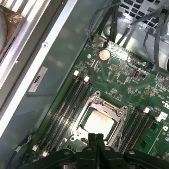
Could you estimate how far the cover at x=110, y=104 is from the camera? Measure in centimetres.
Approximately 24.6 centimetres.
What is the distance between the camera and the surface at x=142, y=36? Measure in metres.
0.268 metres, roughly.
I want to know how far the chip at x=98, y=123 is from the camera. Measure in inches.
Close to 9.5 inches.
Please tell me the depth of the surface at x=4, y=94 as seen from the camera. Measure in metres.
It's about 0.108 metres away.
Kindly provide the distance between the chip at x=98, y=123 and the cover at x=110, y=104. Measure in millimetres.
Close to 38 millimetres.
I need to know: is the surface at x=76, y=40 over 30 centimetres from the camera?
no
